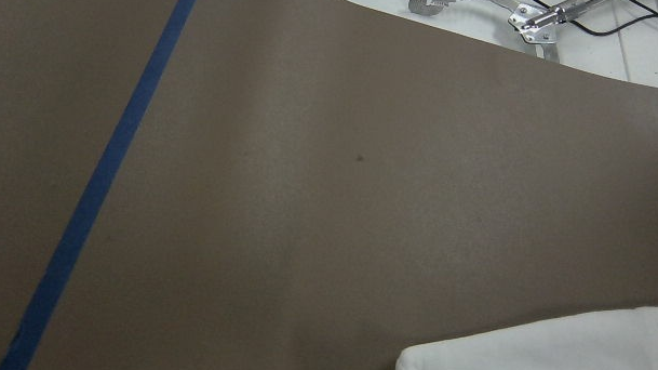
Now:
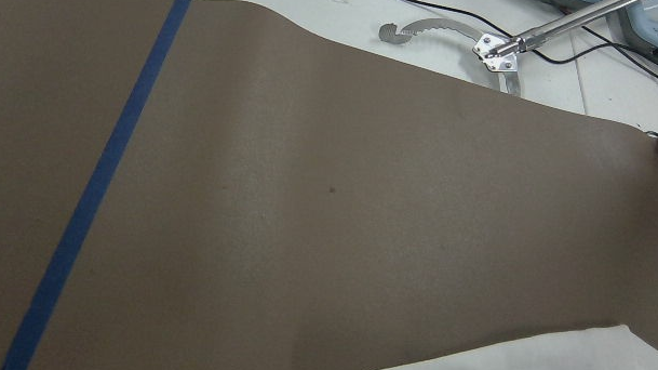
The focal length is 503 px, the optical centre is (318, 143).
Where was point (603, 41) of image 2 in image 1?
[648, 12]
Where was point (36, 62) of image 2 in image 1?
[53, 26]
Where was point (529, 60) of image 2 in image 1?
[569, 31]
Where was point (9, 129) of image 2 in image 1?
[25, 93]
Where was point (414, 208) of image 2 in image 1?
[448, 178]
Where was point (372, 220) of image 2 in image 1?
[403, 190]
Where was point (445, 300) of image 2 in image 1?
[482, 274]
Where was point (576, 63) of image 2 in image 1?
[619, 35]
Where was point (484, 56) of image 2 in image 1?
[520, 27]
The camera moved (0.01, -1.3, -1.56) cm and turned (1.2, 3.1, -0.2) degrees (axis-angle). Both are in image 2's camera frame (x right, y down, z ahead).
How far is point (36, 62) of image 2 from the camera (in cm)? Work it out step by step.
Same point in image 1: (53, 26)
Lens distortion: small
Corrected for the turn = (53, 26) rotated by (-1.2, -3.1, 0.2) degrees = (19, 33)
Disparity in y = 33 - 62 = -29 px
Pixels from centre = 33 - 143 = -110 px
Depth = (focal length * move down - pixels from centre * move ahead) / disparity = (503 * (-1.3) - (-110) * (-1.56)) / (-29) = (-653.9 - 171.6) / (-29) = -825.5 / (-29) = 28.5 cm
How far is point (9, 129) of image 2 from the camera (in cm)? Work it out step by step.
Same point in image 1: (25, 93)
Lens distortion: small
Corrected for the turn = (25, 93) rotated by (-1.2, -3.1, 0.2) degrees = (-12, 101)
Disparity in y = 101 - 129 = -28 px
Pixels from centre = 101 - 143 = -42 px
Depth = (focal length * move down - pixels from centre * move ahead) / disparity = (503 * (-1.3) - (-42) * (-1.56)) / (-28) = (-653.9 - 65.52) / (-28) = -719.42 / (-28) = 25.7 cm
